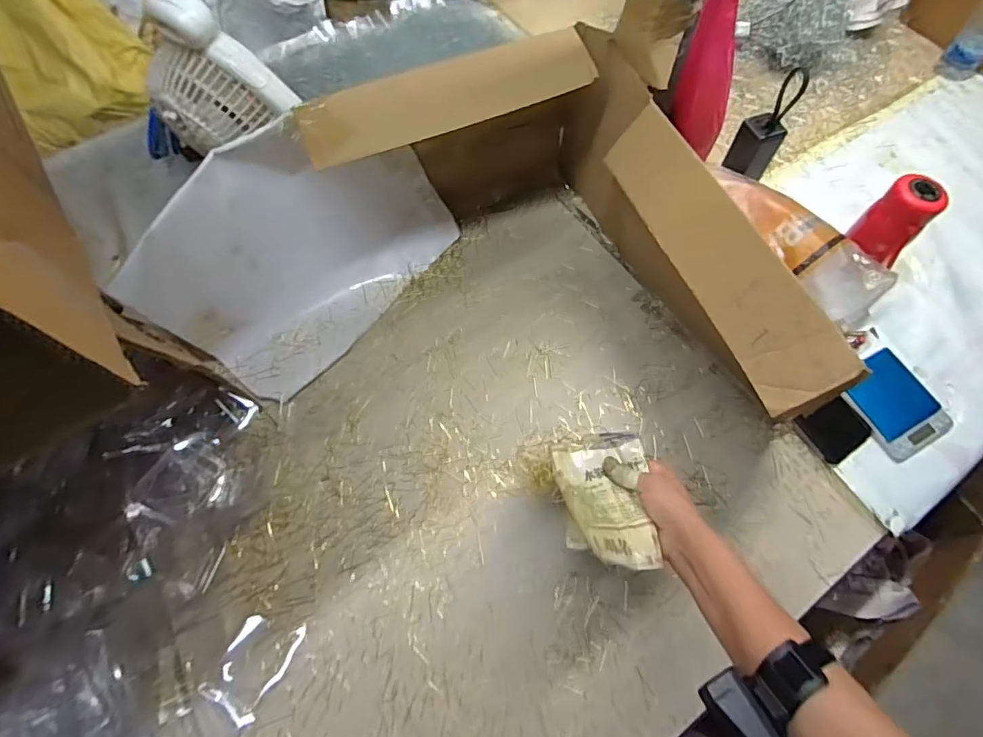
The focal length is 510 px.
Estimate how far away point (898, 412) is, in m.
0.661
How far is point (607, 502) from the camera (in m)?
0.486
